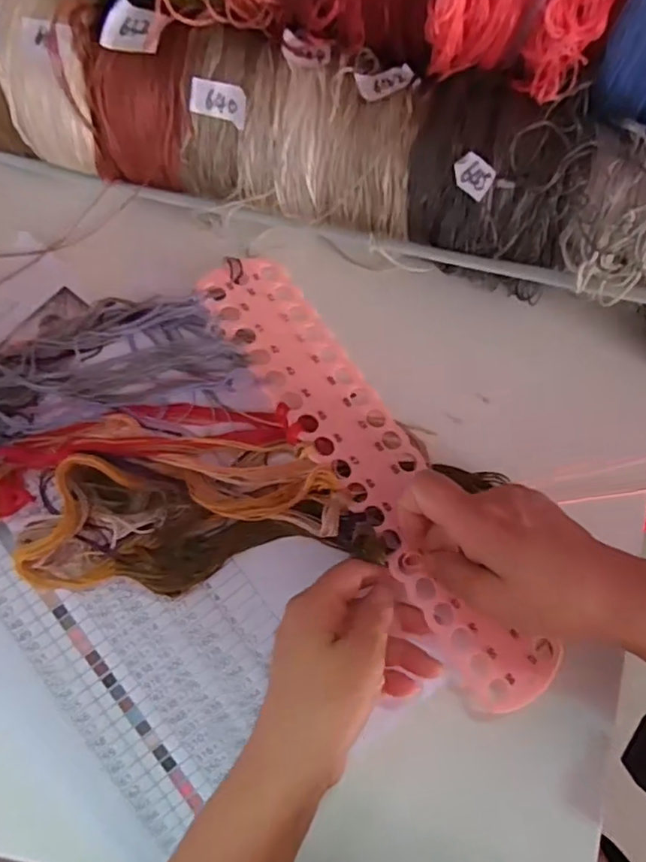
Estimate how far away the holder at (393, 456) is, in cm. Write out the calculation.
Edge pixels: (235, 260), (529, 703)
Physical span ≈ 29.8 cm
Span in the image = √((529 - 235)² + (703 - 260)²) = 532 px
Focal length ≈ 600 px
Distance from the camera = focal length × physical span / span in the image = 600 × 29.8 / 532 = 33.6 cm
